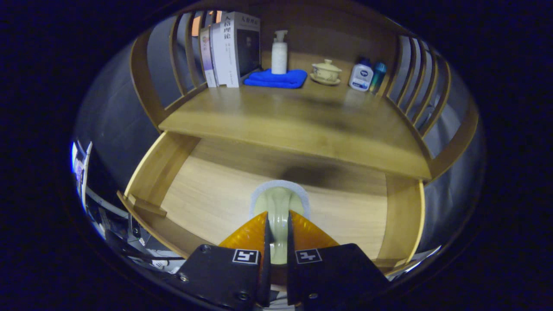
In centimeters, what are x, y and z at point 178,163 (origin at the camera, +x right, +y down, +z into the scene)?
(-25.0, 1.6, 27.2)

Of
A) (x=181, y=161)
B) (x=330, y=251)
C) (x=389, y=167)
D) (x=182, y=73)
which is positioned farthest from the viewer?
(x=181, y=161)

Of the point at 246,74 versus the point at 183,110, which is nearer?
the point at 183,110

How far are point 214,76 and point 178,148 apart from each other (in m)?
0.226

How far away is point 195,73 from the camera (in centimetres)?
23.6

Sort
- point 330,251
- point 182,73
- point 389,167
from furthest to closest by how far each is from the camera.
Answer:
point 182,73, point 389,167, point 330,251

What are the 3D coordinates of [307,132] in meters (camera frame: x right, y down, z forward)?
(0.037, -0.038, 0.181)

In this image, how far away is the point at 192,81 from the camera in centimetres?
24.4

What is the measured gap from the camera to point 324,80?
30.4cm

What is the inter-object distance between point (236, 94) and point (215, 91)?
2.96 inches

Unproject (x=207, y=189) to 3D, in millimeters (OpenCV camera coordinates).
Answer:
(-153, 76, 255)

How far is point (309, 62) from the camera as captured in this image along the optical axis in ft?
1.059

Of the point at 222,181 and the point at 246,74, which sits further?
the point at 246,74

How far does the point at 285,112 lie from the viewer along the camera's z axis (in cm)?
21.2

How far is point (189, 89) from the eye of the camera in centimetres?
24.7

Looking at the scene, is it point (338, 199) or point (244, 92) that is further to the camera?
point (244, 92)

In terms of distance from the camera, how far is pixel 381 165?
148 mm

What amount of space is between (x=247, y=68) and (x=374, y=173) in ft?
1.475

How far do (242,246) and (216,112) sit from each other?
0.763 ft

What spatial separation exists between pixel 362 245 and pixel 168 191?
44.3 cm

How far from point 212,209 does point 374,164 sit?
285mm

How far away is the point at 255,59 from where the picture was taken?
0.986 feet

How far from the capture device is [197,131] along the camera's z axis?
0.604 feet
